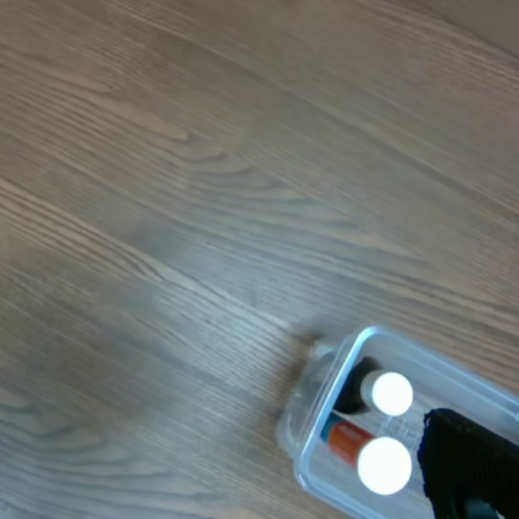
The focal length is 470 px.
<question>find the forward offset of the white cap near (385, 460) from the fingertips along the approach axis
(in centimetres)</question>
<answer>13.7</answer>
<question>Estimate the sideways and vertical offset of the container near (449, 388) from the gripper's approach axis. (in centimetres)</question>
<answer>right 24.3; down 23.5</answer>
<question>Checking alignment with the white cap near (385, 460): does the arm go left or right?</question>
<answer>right</answer>
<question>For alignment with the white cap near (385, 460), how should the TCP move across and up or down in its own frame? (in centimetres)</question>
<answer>right 11.9; down 17.0</answer>
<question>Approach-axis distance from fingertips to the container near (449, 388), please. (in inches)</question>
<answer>10.9</answer>
